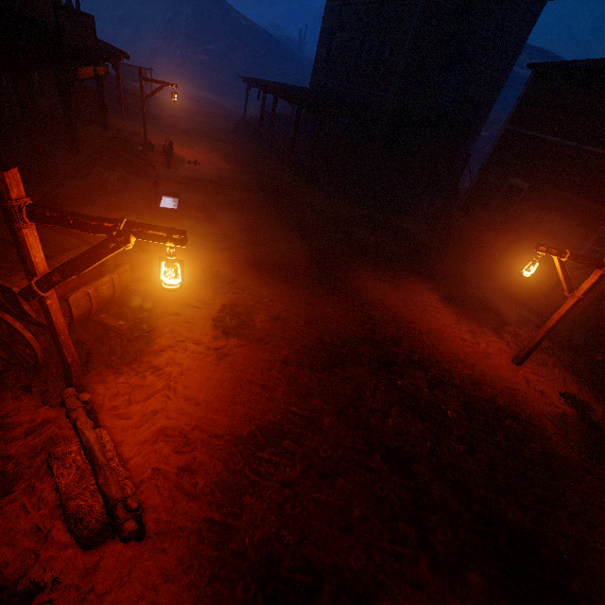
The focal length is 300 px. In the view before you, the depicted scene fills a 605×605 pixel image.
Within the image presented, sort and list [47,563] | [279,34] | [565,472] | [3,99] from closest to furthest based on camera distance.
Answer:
[47,563], [565,472], [3,99], [279,34]

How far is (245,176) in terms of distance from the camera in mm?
15766

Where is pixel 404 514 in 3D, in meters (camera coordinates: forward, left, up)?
(4.39, -1.47, -3.08)

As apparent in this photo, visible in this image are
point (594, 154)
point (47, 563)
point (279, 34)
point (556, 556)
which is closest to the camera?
point (47, 563)

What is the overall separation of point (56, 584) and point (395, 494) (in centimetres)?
420

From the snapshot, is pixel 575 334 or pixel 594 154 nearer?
pixel 575 334

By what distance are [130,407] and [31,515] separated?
1535 millimetres

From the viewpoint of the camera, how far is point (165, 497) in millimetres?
3889

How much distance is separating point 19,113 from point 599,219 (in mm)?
19744

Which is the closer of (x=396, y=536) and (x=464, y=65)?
(x=396, y=536)

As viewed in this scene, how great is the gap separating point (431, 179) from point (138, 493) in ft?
60.3

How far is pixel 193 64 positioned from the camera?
48.2m

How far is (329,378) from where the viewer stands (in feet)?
20.0

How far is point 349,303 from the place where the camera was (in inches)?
333

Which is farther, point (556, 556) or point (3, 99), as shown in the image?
point (3, 99)

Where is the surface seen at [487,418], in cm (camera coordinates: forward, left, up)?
(623, -380, -238)

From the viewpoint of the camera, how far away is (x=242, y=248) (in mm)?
9578

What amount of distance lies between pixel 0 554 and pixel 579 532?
7.76 m

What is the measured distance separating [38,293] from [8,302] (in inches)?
61.2

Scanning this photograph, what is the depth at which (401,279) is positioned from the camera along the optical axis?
1043 cm

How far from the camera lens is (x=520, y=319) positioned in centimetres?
1005

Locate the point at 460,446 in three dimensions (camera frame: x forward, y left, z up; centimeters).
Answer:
(555, -291, -265)

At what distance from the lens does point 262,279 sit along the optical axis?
27.7 feet
